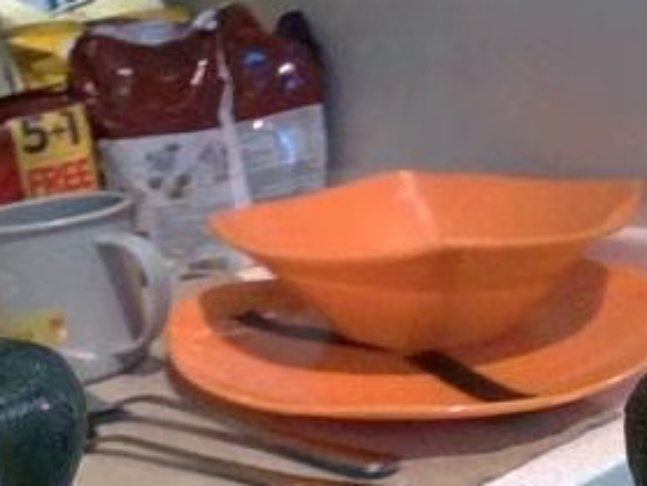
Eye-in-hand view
**Question:** Which of point (198, 43) or point (245, 459) is the shorter distance from the camera?
**Answer:** point (245, 459)

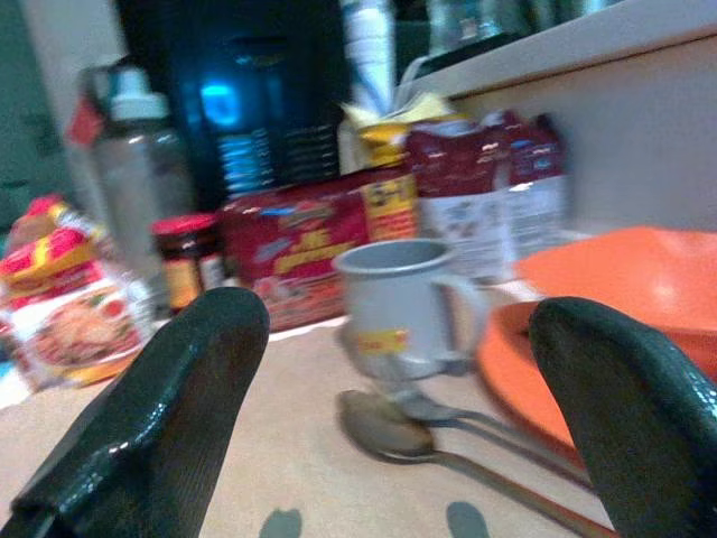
**Question:** Which of point (297, 465) or point (287, 306) is the shorter distance from the camera?
**Answer:** point (297, 465)

